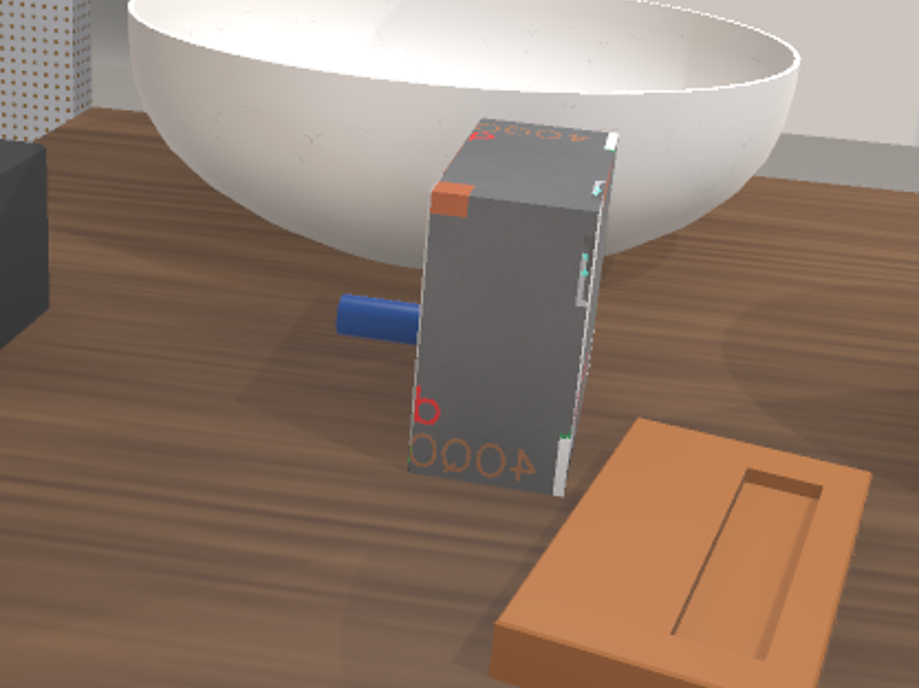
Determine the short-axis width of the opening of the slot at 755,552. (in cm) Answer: 1.5
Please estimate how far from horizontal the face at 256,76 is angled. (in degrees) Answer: 89
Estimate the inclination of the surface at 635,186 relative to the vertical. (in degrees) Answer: 19
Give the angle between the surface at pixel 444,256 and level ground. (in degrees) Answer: 90
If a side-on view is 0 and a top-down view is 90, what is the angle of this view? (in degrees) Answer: 22
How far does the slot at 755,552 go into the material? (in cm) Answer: 0.3
